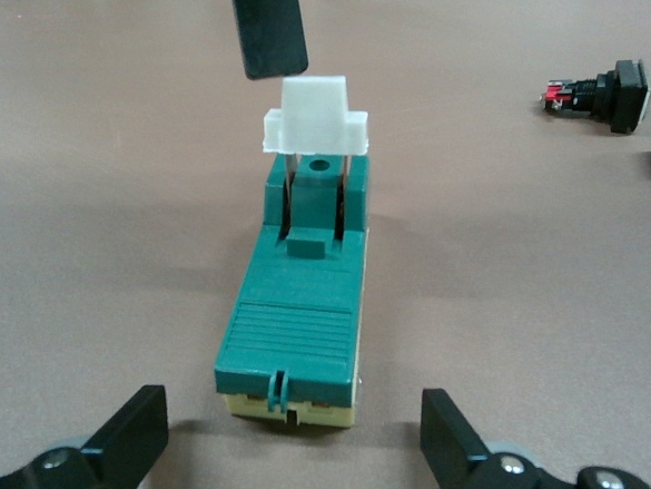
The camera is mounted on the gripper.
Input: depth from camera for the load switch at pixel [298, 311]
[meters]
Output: 0.147 meters
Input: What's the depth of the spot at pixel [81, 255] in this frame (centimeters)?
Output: 21.3 centimeters
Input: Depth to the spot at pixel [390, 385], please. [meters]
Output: 0.157 meters
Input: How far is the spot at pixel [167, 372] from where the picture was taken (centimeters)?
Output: 16.3 centimeters
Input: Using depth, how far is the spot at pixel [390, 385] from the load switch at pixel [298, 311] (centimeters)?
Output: 4.5 centimeters
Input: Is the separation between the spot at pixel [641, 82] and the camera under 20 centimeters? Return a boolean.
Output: False
